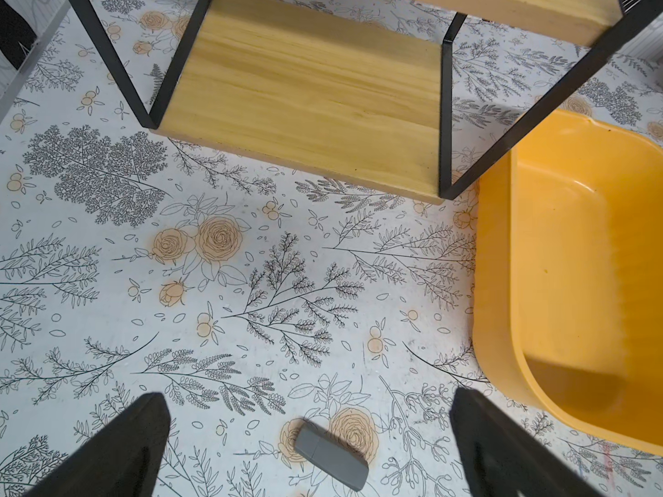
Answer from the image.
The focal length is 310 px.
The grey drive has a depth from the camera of 21.5 centimetres.
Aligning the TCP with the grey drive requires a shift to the right.
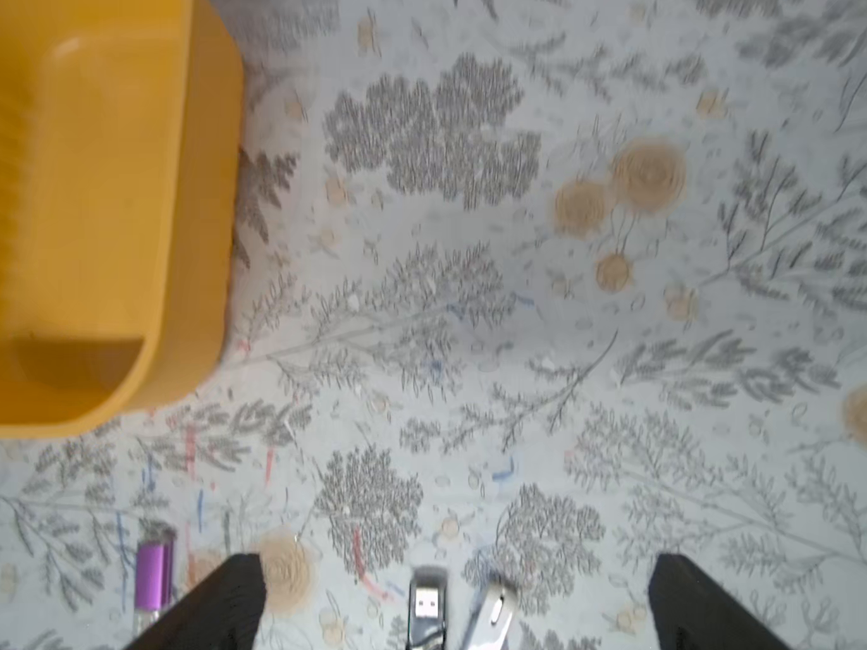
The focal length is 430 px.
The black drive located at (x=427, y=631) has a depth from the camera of 21.4 centimetres.
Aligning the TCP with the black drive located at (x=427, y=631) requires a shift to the left.
